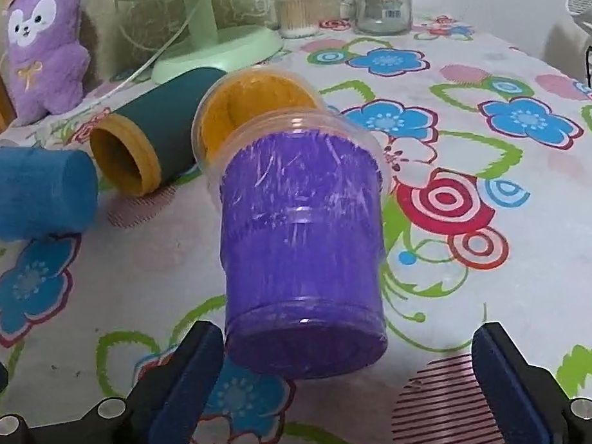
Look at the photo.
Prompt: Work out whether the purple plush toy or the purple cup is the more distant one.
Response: purple plush toy

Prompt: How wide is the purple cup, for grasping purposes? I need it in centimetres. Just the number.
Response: 5.5

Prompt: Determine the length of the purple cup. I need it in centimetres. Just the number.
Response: 9.6

